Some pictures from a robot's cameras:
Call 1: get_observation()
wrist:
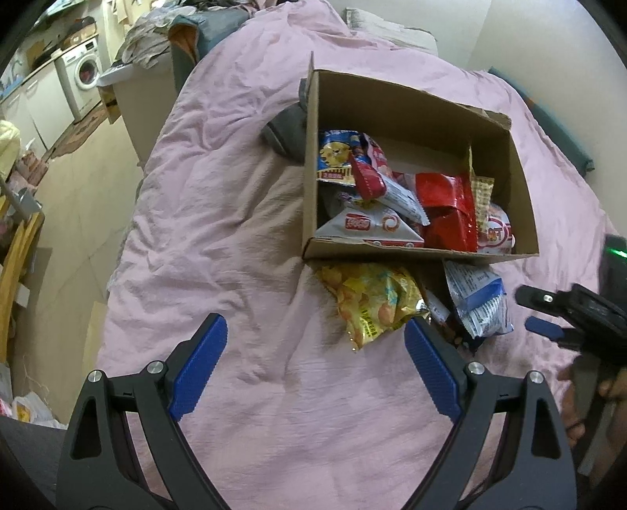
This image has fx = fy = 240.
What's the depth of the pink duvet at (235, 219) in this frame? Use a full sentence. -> The depth of the pink duvet at (235, 219) is 260 mm.
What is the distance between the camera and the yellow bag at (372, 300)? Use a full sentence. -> Along the camera's viewing axis, the yellow bag at (372, 300) is 189 mm out.
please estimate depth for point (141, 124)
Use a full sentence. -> The range from the camera to point (141, 124) is 598 mm.
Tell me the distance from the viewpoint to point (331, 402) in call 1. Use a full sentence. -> The camera's distance to point (331, 402) in call 1 comes out to 176 mm.
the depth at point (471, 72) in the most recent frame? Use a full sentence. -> The camera sees point (471, 72) in the most recent frame at a depth of 791 mm.
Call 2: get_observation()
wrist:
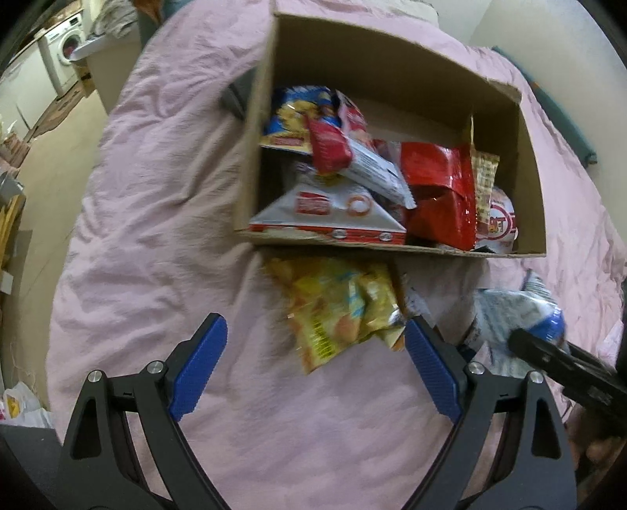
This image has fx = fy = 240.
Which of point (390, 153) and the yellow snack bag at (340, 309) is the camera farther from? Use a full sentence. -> Of point (390, 153) and the yellow snack bag at (340, 309), the one sitting further away is point (390, 153).
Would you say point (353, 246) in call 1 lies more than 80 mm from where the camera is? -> yes
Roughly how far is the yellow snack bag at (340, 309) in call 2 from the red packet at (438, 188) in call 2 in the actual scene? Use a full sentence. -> The distance from the yellow snack bag at (340, 309) in call 2 to the red packet at (438, 188) in call 2 is 123 mm.
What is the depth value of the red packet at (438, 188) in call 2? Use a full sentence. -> The distance from the camera to the red packet at (438, 188) in call 2 is 172 mm.
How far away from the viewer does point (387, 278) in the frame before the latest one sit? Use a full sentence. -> The range from the camera to point (387, 278) in the frame before the latest one is 193 mm.
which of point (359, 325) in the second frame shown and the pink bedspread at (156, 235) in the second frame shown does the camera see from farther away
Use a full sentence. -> For point (359, 325) in the second frame shown versus the pink bedspread at (156, 235) in the second frame shown, the deeper object is the pink bedspread at (156, 235) in the second frame shown.
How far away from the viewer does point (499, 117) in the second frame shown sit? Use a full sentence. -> Measured from the camera, point (499, 117) in the second frame shown is 198 mm away.
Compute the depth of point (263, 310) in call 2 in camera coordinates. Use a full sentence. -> The range from the camera to point (263, 310) in call 2 is 173 mm.
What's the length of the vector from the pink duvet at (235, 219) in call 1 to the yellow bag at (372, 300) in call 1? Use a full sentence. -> The Euclidean distance from the pink duvet at (235, 219) in call 1 to the yellow bag at (372, 300) in call 1 measures 170 mm.
